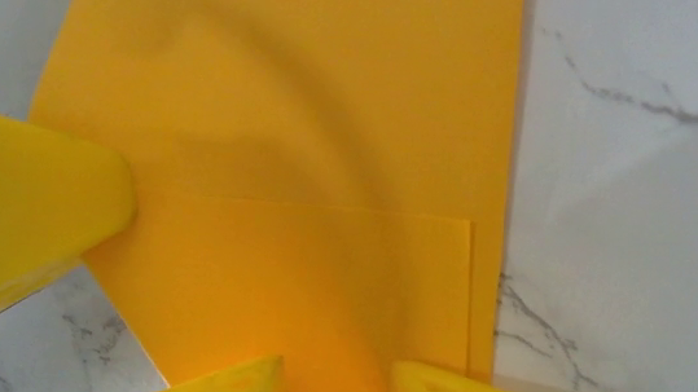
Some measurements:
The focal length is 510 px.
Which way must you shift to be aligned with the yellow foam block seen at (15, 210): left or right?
left
